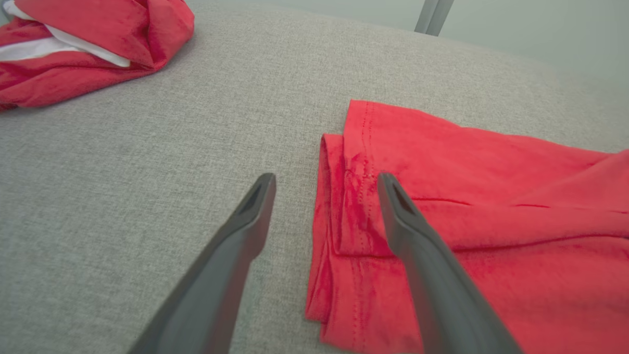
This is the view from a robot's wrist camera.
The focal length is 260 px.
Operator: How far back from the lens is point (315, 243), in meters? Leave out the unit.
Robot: 0.134
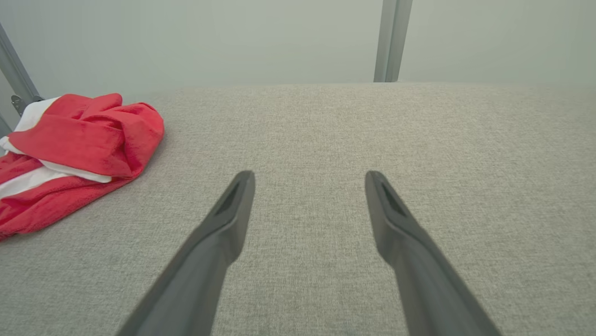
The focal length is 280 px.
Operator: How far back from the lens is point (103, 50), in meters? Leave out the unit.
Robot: 0.706
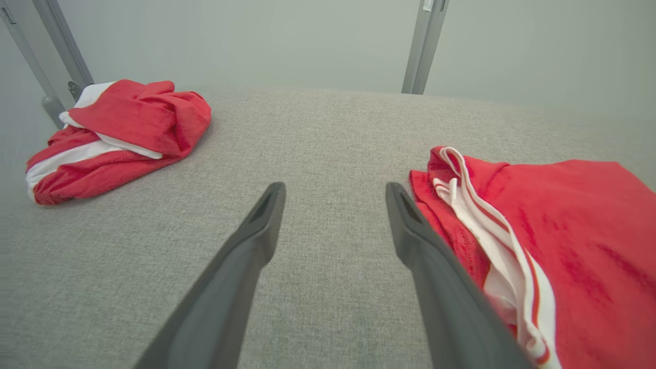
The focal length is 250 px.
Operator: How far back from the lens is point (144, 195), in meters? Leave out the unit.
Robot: 0.217
